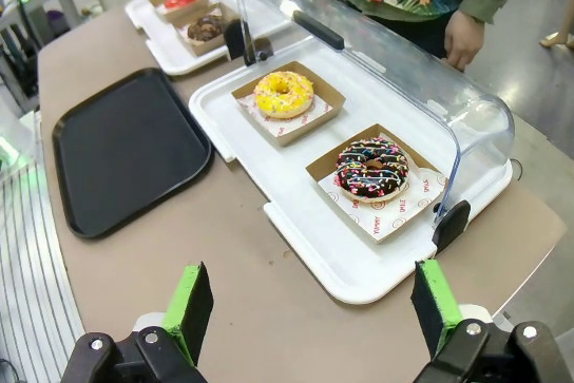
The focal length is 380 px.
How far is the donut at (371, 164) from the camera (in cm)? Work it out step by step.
Real size ≈ 8.9 cm
Edge pixels: (338, 175), (408, 165)
Size in the image = sqrt((408 - 338)^2 + (175 - 165)^2) = 71 px
Depth = focal length * real size / size in the image = 380 * 8.9 / 71 = 47.6 cm
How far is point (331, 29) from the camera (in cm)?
41.5
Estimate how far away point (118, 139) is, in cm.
58.4
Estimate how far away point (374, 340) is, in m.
0.372
